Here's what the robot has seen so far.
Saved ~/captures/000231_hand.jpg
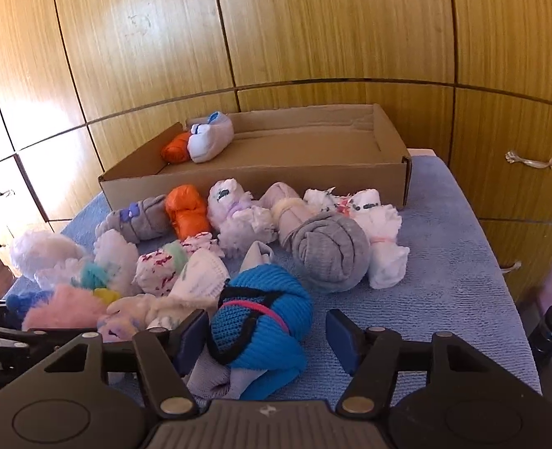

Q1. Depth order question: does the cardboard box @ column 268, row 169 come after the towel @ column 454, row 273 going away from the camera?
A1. Yep.

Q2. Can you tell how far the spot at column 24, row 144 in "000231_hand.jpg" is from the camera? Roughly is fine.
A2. It's roughly 0.60 m from the lens.

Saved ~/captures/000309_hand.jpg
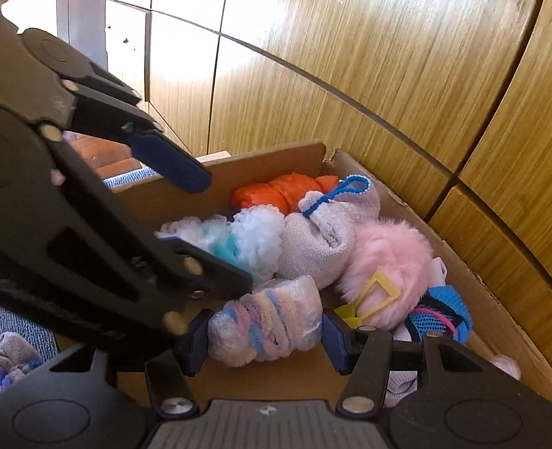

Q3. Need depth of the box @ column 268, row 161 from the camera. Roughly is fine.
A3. Depth: 0.22 m.

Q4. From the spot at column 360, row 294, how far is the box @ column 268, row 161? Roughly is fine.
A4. It comes to 0.12 m.

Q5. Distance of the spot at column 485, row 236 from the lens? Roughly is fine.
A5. Maybe 0.17 m.

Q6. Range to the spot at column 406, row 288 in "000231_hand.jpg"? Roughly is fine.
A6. Estimated at 0.18 m.

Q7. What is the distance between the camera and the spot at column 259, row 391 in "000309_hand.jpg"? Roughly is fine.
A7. The depth is 0.14 m.

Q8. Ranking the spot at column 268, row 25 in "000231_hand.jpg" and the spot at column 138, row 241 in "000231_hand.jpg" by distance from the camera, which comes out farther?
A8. The spot at column 268, row 25 in "000231_hand.jpg" is more distant.

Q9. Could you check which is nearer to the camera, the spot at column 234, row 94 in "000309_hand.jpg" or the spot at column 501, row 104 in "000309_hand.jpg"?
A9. That would be the spot at column 501, row 104 in "000309_hand.jpg".

